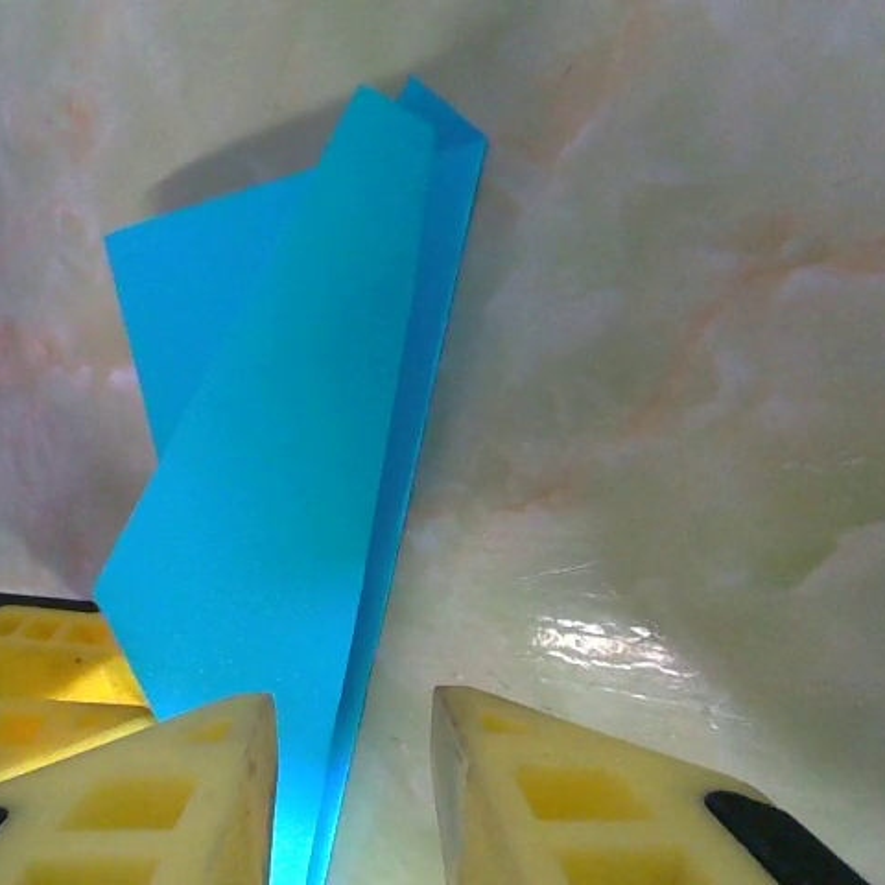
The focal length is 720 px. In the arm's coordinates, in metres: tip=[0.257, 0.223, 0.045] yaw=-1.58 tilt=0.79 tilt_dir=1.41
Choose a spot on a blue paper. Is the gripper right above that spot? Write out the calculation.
Blue paper: at (288, 303)
Spot straight below the gripper: (499, 619)
Gap right in the picture ≈ -0.024 m
Gap up in the picture ≈ 0.051 m
Picture right, in the arm's axes = (cos(yaw), sin(yaw)) = (cos(-1.58), sin(-1.58)) = (-0.009, -1.000)
Picture up, in the arm's axes = (-sin(yaw), cos(yaw)) = (1.000, -0.009)
Move = gap right · picture right + gap up · picture up = -0.024 · (-0.009, -1.000) + 0.051 · (1.000, -0.009) = (0.051, 0.024) m
New position = tip + move = (0.257, 0.223) + (0.051, 0.024) = (0.308, 0.247) m
Length of the move = √(0.051² + 0.024²) = 0.056 m
Lined up (within 0.02 m)? 0.056 ≥ 0.02, so no
